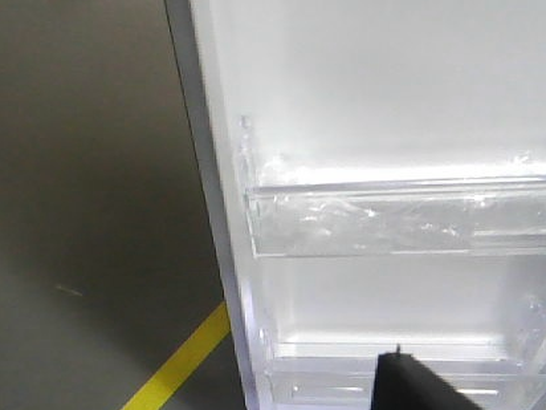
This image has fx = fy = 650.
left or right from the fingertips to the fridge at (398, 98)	Right.
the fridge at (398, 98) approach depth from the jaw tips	37 centimeters.
